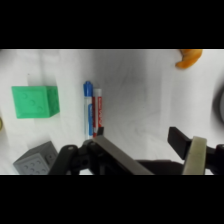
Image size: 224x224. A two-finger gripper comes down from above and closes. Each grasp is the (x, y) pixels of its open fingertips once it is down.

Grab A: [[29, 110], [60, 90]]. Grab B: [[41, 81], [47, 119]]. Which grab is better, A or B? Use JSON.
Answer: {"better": "B", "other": "finger_hits_object"}

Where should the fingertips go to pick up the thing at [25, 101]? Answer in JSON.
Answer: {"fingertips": [[34, 79], [48, 120]]}

